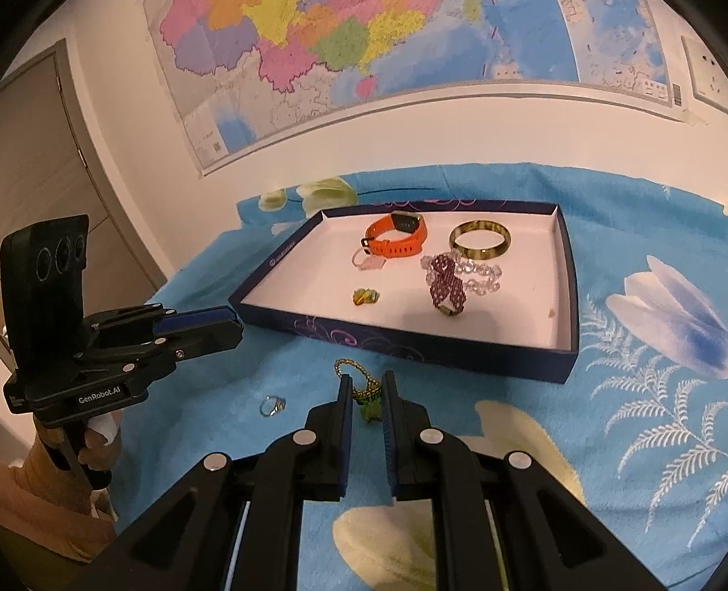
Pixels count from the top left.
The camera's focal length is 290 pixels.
point 416,89 vs point 253,149 closest: Point 416,89.
point 502,193 vs point 611,322 closest: Point 611,322.
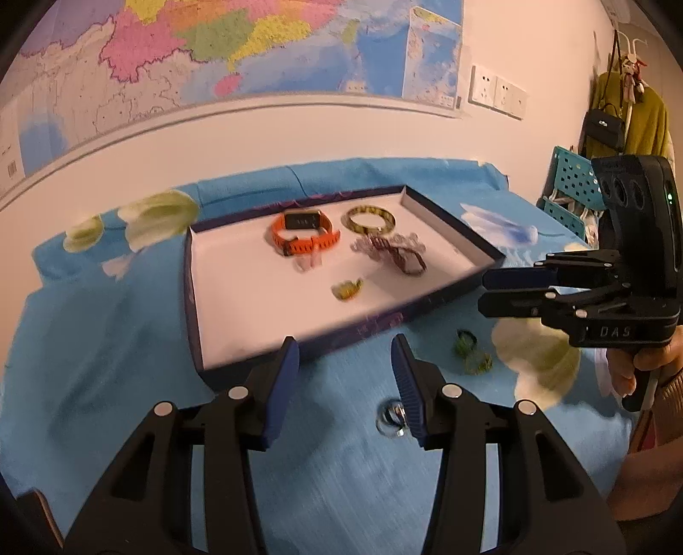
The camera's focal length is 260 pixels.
point 190,132 vs point 392,420 closest: Point 392,420.
point 389,210 vs point 448,483 closest: Point 448,483.
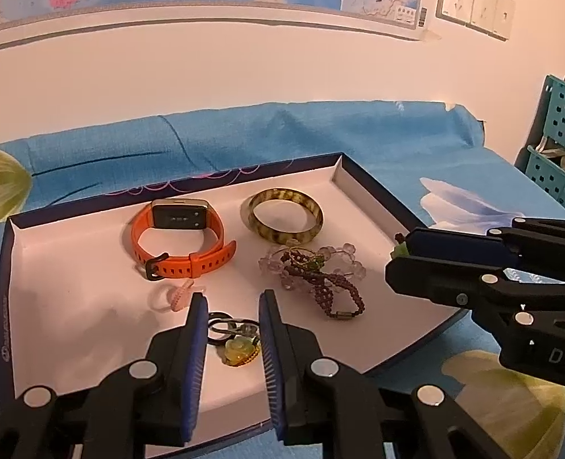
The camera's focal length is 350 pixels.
point 135,323 vs point 420,135 closest: Point 135,323.
point 443,209 vs point 326,103 closest: Point 443,209.
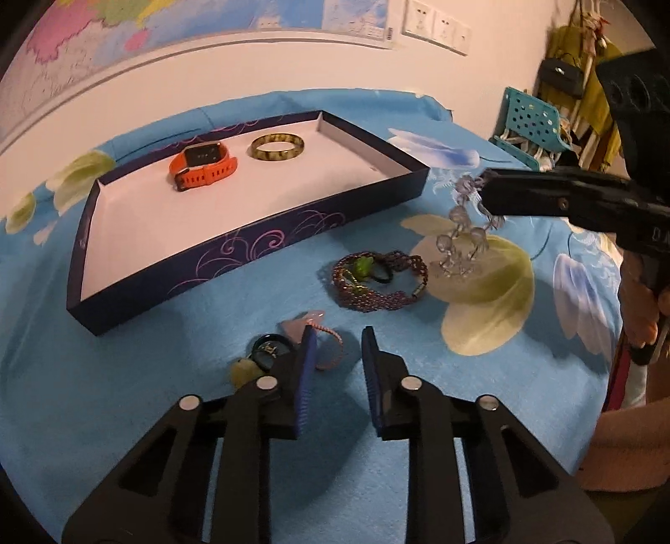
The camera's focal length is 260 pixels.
point 321,106 vs point 463,421 closest: Point 463,421.
point 304,364 vs point 185,109 closest: Point 304,364.
